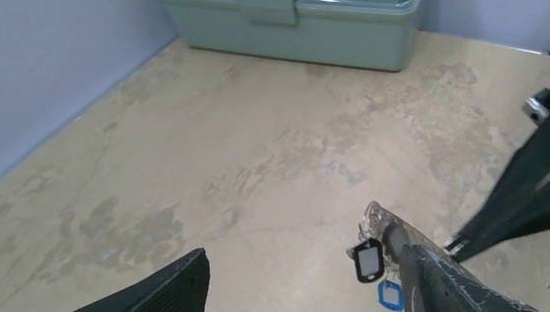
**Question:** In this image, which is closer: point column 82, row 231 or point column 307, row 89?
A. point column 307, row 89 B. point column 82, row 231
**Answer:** B

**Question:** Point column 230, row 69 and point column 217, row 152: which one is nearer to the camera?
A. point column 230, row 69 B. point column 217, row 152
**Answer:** B

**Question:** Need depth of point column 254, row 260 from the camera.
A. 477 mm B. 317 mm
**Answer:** A

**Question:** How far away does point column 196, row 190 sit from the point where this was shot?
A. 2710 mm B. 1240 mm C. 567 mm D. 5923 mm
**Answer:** C

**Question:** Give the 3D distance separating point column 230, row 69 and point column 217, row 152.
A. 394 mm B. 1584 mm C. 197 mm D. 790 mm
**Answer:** C

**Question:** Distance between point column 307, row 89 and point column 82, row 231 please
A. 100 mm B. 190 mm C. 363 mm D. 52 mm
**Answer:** C

